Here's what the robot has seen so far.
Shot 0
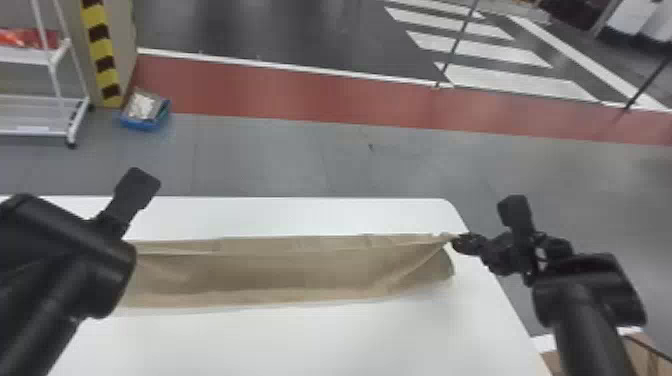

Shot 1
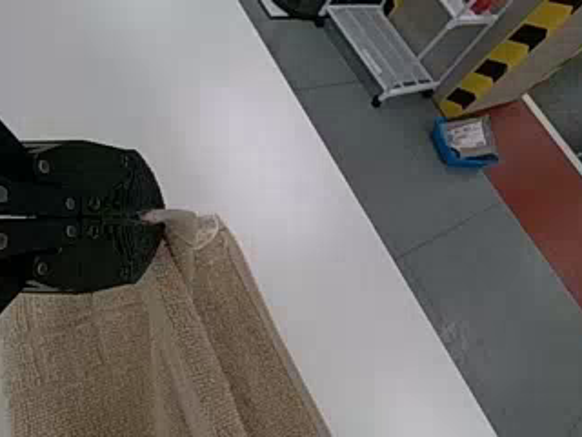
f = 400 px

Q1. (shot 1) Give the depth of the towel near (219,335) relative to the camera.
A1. 0.28 metres

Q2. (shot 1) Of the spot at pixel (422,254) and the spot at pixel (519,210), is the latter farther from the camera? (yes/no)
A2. yes

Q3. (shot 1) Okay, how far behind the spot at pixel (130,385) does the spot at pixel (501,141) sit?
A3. 1.86 metres

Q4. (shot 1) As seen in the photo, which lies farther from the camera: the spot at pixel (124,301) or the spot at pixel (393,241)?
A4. the spot at pixel (393,241)

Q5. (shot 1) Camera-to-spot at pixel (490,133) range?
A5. 1.79 metres

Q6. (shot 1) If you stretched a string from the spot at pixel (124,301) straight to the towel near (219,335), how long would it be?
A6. 0.07 metres

